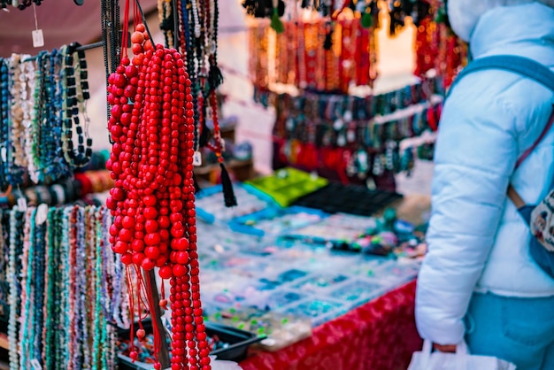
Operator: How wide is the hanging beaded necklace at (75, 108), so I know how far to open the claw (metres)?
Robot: 0.04
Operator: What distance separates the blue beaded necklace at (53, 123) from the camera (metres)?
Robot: 1.75
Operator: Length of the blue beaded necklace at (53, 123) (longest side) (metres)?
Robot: 0.24
